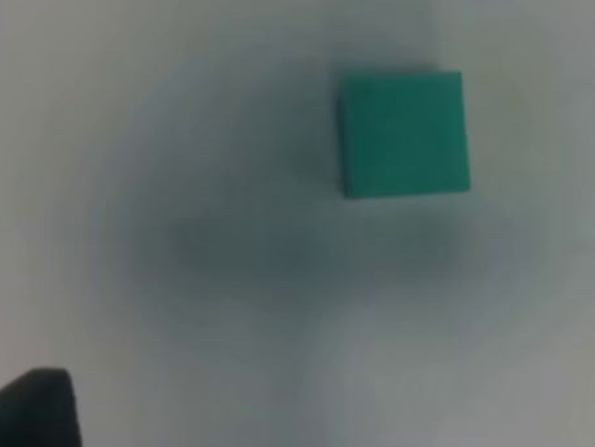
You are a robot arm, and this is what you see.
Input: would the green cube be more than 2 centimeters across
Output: Yes
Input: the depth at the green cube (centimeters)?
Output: 25.3 centimeters
